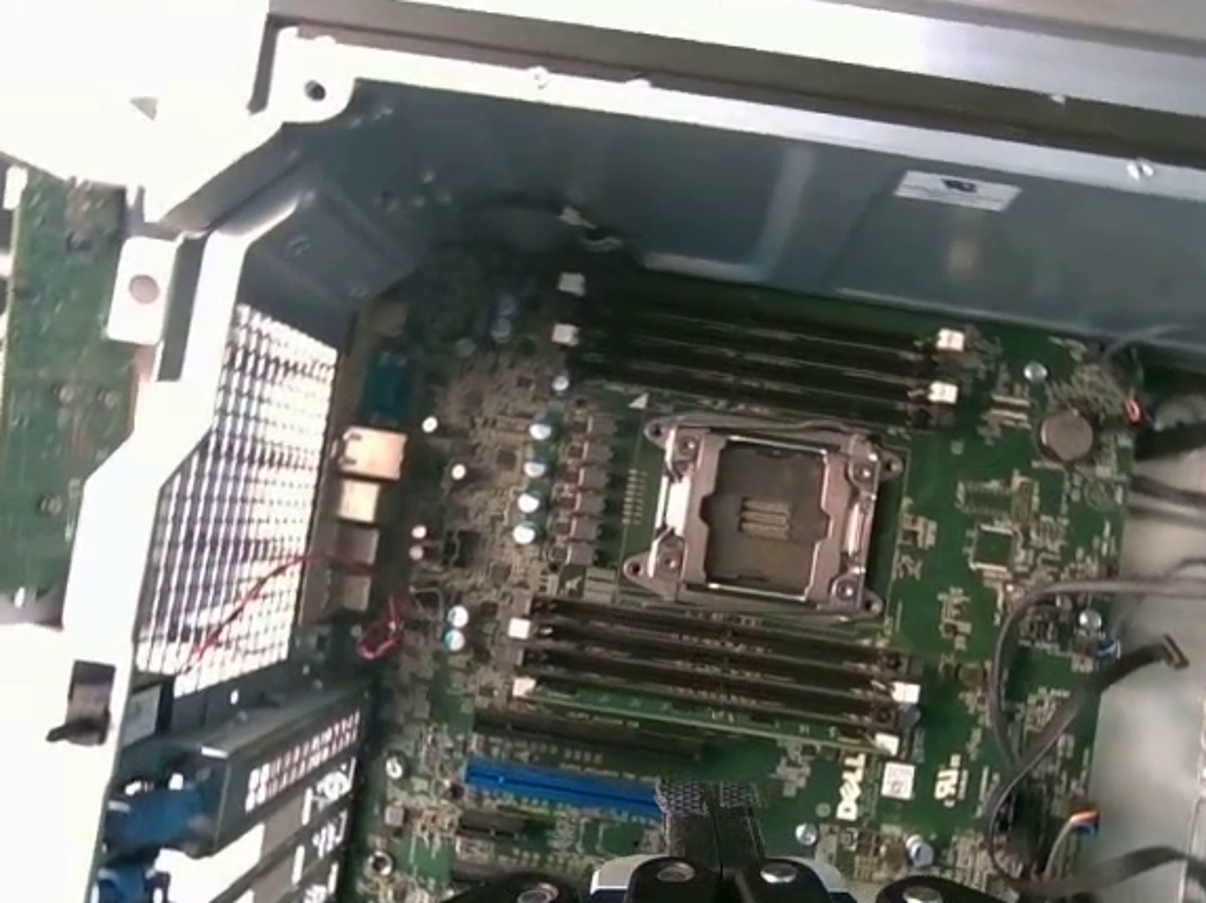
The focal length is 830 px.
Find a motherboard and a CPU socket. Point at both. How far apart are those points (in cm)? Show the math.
Motherboard: at (721, 530), depth ≈ 32.9 cm
CPU socket: at (767, 502), depth ≈ 33.0 cm
Gap in the image plane ≈ 2.1 cm
Depth gap = 33.0 - 32.9 = 0.1 cm
Total distance = √(gap in the image plane² + depth gap²) = √(2.1² + 0.1²) = 2.1 cm
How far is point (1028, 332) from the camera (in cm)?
33.4
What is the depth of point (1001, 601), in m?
0.329
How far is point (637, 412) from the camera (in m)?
0.335
